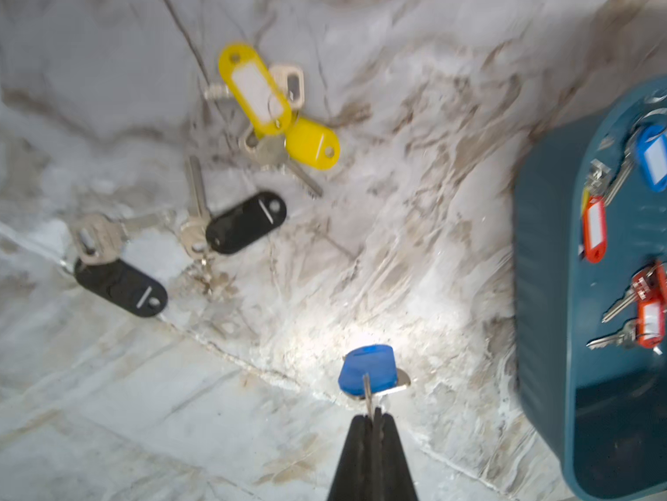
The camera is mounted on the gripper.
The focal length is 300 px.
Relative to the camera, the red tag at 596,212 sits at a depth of 21.0 cm.
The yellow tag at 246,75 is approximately 2.1 cm in width.
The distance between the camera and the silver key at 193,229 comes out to 17.2 cm.
